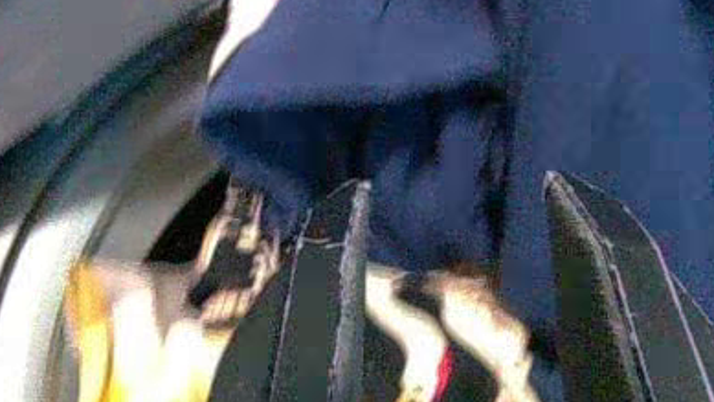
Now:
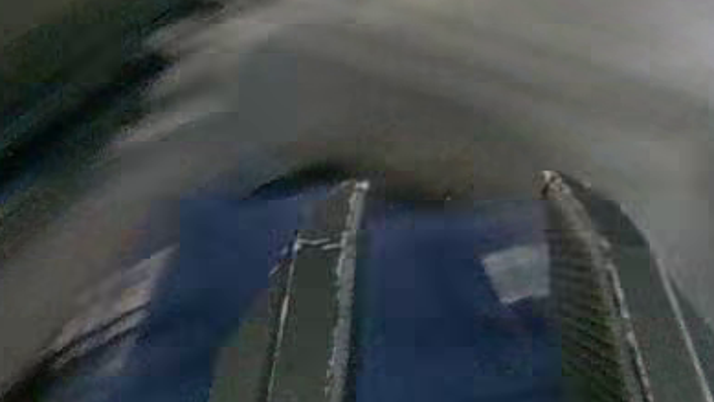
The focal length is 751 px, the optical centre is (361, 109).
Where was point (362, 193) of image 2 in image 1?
on the gripper
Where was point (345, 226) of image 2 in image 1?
on the gripper
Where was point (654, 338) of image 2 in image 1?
on the gripper
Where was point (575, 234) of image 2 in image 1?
on the gripper
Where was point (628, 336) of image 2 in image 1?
on the gripper
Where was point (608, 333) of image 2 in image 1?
on the gripper
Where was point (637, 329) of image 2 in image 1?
on the gripper
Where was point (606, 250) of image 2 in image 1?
on the gripper
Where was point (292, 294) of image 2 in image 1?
on the gripper
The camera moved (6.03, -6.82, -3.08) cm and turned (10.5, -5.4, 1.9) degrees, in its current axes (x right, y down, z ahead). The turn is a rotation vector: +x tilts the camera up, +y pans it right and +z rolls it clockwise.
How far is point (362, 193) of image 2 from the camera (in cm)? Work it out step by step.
Same point in image 1: it moves with the camera, so can't triangulate
Depth by eye: about 10.5 cm
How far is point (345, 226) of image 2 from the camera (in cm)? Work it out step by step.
Same point in image 1: it moves with the camera, so can't triangulate
Depth by eye: about 9.4 cm
